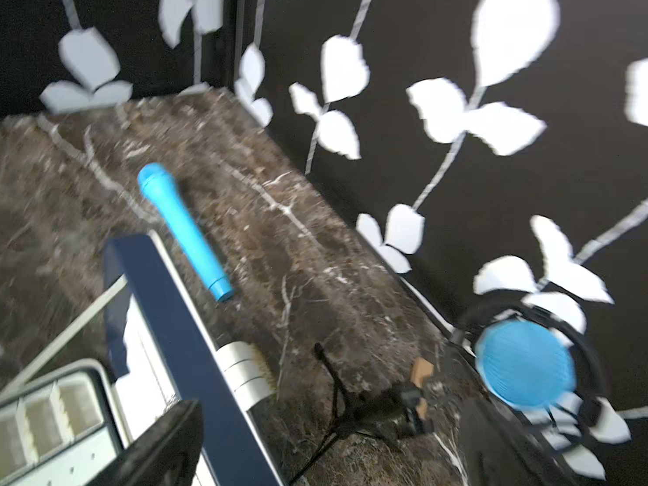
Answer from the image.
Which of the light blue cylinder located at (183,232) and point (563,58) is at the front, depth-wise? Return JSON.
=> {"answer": "point (563,58)"}
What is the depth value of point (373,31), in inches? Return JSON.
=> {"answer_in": 16.5}
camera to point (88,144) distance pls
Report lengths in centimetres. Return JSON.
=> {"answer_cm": 50.1}
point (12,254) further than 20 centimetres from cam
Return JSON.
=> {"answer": true}
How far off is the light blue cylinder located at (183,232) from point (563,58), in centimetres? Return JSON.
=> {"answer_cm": 48.5}
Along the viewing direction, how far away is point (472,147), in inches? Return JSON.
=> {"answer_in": 15.0}
